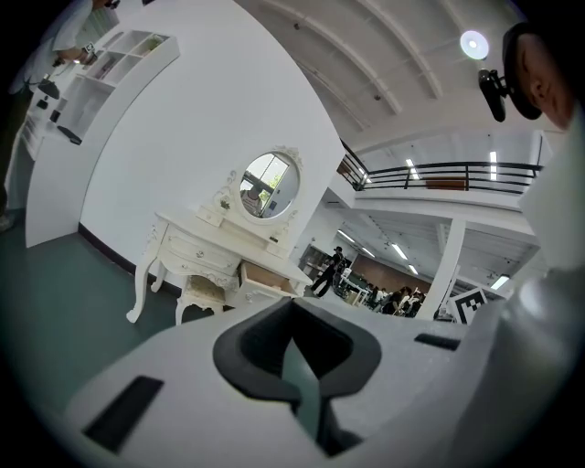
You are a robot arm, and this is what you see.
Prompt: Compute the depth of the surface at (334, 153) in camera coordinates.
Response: That's 1.25 m.

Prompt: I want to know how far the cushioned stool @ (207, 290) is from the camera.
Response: Somewhere near 0.71 m.

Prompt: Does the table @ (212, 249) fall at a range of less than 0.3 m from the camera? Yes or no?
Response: no

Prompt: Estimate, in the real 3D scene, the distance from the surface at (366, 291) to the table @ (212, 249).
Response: I'd say 6.18 m.

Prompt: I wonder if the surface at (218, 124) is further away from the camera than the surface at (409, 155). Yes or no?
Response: no

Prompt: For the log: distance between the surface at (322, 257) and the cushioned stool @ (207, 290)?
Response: Approximately 4.27 m.

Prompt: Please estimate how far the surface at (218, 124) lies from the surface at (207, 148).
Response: I get 0.21 m.

